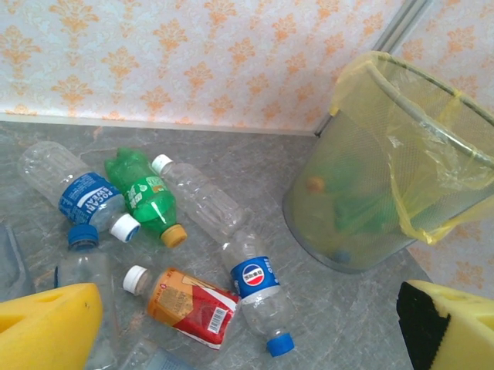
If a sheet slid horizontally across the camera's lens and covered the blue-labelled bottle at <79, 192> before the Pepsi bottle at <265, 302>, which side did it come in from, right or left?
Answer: left
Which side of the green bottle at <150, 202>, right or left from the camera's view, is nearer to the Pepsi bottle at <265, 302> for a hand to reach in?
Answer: right
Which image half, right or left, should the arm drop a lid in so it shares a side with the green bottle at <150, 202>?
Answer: left
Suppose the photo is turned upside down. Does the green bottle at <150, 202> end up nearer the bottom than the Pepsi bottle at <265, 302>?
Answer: yes
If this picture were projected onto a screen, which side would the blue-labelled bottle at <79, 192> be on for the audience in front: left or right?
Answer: left
